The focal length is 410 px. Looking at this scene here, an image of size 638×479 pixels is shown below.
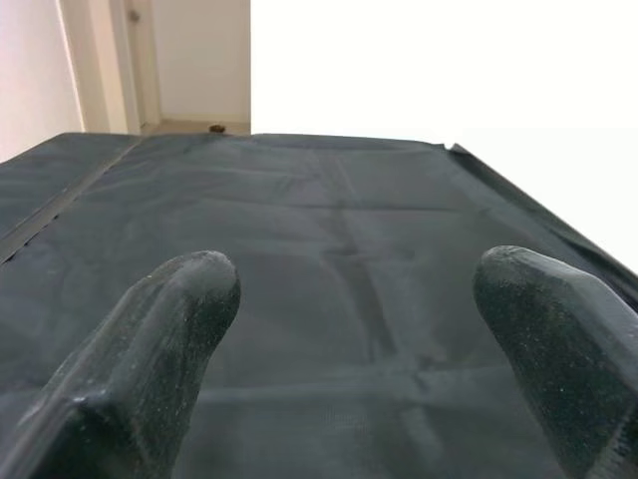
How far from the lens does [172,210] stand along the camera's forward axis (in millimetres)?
408

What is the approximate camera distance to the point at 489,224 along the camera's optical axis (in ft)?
1.469

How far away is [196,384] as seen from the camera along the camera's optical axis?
80 mm

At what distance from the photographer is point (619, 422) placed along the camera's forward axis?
2.33 inches

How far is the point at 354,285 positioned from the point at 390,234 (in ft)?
0.353

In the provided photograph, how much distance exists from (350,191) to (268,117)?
0.277 metres

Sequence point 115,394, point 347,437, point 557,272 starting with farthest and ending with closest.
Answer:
1. point 347,437
2. point 557,272
3. point 115,394

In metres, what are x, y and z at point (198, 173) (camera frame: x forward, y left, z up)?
(0.497, 0.153, 0.080)

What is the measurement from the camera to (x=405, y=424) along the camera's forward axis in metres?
0.200

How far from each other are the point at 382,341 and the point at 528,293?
18.2 cm

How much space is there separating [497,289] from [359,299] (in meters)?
0.204

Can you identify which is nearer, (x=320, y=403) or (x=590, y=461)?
(x=590, y=461)

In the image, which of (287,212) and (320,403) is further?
(287,212)

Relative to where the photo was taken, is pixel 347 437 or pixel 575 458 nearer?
pixel 575 458

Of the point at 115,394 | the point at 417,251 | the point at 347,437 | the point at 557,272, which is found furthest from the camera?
the point at 417,251

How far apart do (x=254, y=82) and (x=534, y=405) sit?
2.188ft

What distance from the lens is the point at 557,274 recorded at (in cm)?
7.6

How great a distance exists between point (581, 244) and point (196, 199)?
0.388 m

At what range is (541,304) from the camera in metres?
0.076

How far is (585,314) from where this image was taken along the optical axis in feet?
0.218

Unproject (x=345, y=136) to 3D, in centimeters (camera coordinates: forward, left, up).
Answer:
(73.2, -4.1, 18.4)

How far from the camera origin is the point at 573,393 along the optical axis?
6.7 cm

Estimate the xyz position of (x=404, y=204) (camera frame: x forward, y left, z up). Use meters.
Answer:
(0.478, -0.096, 0.040)
